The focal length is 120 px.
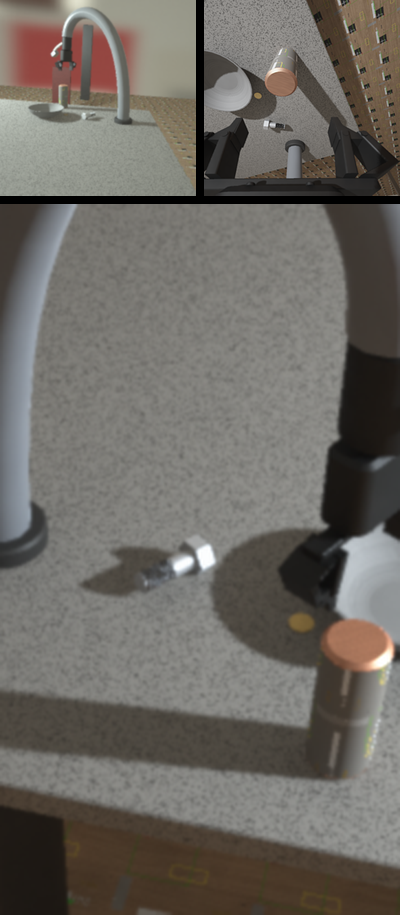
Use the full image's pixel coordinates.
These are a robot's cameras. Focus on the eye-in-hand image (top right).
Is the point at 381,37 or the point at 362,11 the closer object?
the point at 362,11

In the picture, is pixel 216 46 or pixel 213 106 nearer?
pixel 216 46

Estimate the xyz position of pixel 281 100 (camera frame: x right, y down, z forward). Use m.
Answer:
(-0.066, 0.009, 0.373)

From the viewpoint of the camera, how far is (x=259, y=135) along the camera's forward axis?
477mm

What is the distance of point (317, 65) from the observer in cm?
30.7

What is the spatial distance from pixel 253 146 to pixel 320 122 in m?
0.333

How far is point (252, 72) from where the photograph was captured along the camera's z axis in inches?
12.31

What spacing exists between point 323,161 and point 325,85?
2012 millimetres

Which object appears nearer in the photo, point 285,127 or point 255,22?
point 255,22

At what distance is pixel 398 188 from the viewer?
5.973ft

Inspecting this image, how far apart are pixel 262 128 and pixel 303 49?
331mm

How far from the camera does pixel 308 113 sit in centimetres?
41.0

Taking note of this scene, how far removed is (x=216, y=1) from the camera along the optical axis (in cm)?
22.2

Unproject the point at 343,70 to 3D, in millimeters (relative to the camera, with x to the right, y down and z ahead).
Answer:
(360, -234, 1026)

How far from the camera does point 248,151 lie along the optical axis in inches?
21.61

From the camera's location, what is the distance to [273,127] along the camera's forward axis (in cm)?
41.0

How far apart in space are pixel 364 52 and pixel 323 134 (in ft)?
2.602
